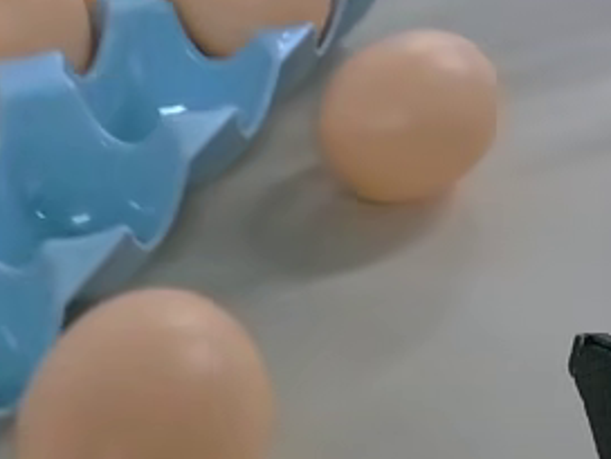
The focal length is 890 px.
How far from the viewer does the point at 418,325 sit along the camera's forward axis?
19.9 cm

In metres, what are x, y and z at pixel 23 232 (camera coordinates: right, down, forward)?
(-0.063, 0.001, 0.194)

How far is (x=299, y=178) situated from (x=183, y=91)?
3.9cm

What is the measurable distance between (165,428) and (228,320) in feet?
0.08

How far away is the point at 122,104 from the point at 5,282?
0.225 ft

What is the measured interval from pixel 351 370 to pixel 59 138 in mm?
85

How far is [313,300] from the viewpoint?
0.21 meters

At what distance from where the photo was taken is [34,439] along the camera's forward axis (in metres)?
0.13

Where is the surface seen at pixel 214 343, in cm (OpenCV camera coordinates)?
(-1.5, 1.9, 14.5)

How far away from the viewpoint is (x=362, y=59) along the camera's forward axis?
218 millimetres

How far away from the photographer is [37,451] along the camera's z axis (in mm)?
133

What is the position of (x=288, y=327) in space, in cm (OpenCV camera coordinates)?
(-0.4, 2.2, 19.9)

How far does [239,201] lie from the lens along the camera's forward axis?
23.6cm

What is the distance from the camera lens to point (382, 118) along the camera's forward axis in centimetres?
21.1

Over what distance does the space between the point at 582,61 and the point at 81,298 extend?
193 millimetres

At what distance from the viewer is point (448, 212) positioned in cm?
23.2

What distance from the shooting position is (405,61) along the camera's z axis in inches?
8.33
